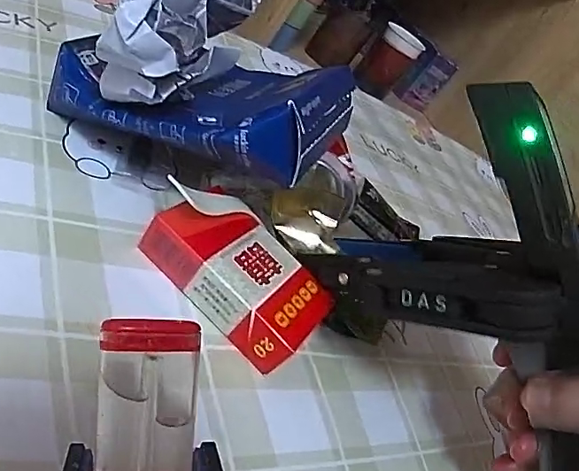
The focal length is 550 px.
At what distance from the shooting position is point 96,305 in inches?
8.56

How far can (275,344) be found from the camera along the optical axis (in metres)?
0.241

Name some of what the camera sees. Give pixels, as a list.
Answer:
- small clear bottle (148, 403)

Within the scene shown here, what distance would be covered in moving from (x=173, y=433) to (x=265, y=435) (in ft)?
0.422

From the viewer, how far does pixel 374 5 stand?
38.28 inches

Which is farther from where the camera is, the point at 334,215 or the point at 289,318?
the point at 334,215

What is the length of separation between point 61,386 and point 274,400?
10.2cm

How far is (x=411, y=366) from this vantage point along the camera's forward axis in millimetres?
335

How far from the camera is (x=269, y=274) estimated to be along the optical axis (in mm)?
263

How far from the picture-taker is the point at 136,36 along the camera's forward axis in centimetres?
21.2

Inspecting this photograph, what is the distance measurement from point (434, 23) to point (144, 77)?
2.857 ft

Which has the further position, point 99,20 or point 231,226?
point 99,20

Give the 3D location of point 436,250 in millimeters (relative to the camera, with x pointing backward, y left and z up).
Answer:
(-303, -84, -7)

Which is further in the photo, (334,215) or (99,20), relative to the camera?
(99,20)

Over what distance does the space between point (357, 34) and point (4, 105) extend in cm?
60.7

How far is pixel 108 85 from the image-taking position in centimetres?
25.1

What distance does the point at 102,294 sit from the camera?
224 millimetres

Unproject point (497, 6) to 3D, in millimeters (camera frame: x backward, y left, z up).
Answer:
(-851, -385, 401)
